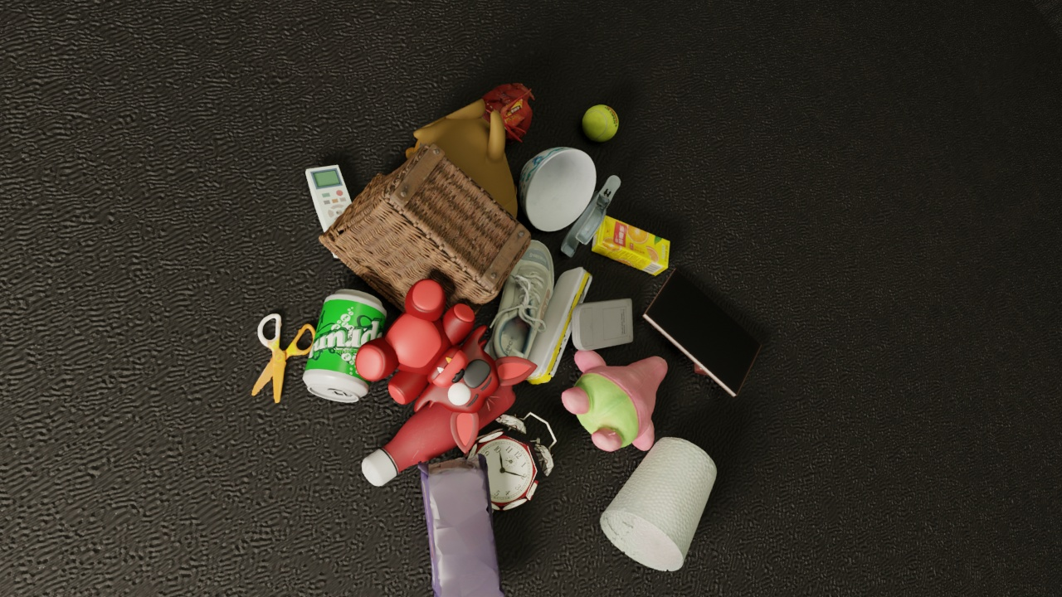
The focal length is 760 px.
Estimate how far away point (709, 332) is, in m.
1.326
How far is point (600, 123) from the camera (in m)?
1.336
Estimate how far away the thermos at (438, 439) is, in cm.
106.8
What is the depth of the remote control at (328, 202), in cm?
112.9
